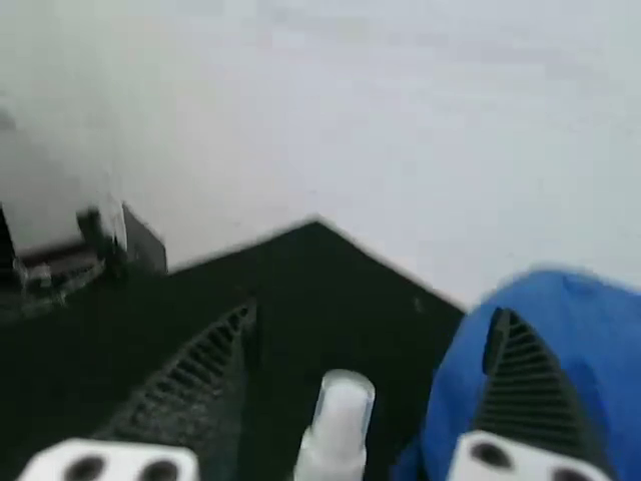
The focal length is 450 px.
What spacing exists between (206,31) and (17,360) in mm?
415

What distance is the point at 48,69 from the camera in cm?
105.8

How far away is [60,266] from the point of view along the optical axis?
1378 millimetres

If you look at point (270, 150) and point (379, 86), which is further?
point (270, 150)

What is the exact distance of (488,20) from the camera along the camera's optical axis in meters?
0.31

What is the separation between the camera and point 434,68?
35.9cm

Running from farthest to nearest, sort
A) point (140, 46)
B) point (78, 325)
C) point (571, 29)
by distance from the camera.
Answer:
point (140, 46) → point (78, 325) → point (571, 29)

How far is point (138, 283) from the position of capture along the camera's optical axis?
1.336 ft

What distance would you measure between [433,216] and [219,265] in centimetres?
20.6

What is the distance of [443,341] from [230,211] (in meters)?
0.42

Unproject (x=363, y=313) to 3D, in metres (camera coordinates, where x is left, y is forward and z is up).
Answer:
(-0.042, 0.390, -0.067)

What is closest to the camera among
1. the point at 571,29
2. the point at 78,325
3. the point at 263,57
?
the point at 571,29

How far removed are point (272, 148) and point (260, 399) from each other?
1.071 feet

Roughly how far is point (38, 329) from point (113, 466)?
1.098ft

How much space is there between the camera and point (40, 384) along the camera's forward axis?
31.0 cm

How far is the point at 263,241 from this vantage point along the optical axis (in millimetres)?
471

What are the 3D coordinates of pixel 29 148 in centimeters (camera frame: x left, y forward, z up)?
(83.2, 133.4, 25.1)

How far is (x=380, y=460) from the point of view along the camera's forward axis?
27.9cm

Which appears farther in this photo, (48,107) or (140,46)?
(48,107)

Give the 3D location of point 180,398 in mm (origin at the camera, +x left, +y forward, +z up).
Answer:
(26, 90, -32)

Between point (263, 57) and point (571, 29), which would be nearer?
point (571, 29)

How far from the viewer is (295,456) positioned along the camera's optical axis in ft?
0.92

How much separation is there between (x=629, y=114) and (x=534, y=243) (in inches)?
4.57
